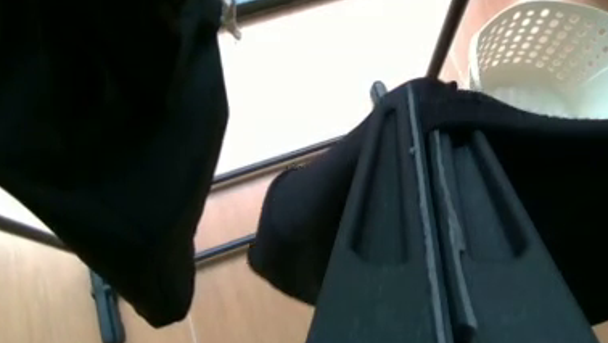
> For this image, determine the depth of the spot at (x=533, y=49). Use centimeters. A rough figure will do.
About 117 cm.
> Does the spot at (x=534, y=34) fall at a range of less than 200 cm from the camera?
Yes.
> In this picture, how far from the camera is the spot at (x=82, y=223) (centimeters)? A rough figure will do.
About 38 cm.
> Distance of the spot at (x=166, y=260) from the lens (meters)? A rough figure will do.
About 0.47 m.
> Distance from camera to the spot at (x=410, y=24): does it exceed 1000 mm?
Yes.
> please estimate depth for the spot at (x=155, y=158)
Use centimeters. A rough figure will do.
About 44 cm.
